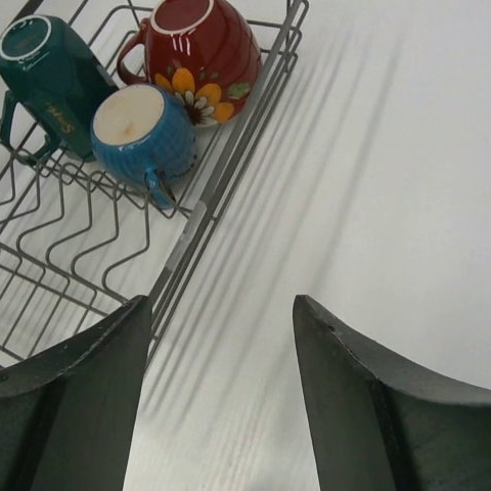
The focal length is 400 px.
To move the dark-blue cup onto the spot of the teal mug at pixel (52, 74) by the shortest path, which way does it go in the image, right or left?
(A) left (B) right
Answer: (A)
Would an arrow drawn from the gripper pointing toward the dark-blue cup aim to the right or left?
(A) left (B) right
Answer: (A)
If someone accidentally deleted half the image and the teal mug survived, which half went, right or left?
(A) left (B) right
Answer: (B)
